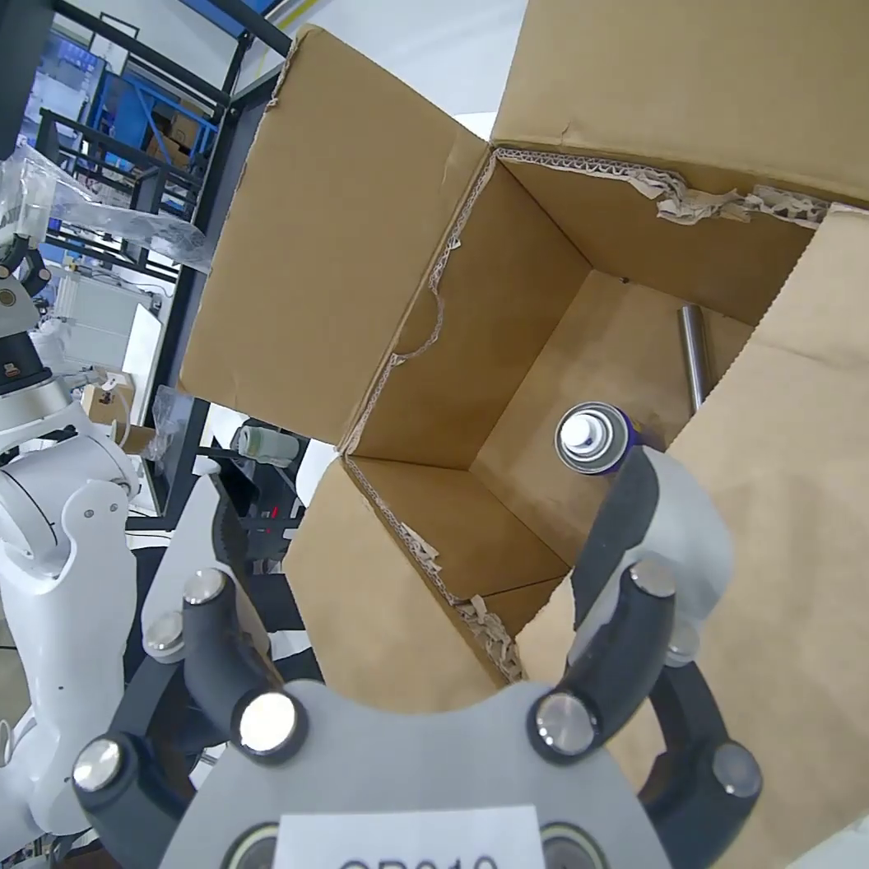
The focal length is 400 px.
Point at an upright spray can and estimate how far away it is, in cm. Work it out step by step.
Pixel: (591, 438)
Endpoints: (559, 456), (633, 420)
Size in the image = √((633 − 559)² + (456 − 420)²) = 82 px
True size ≈ 4.7 cm
Distance from the camera = focal length × true size / size in the image = 400 × 4.7 / 82 = 22.9 cm
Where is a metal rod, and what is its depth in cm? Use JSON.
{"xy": [692, 354], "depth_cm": 27.4}
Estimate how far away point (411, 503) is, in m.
0.29
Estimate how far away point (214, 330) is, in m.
0.25
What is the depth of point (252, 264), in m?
0.24
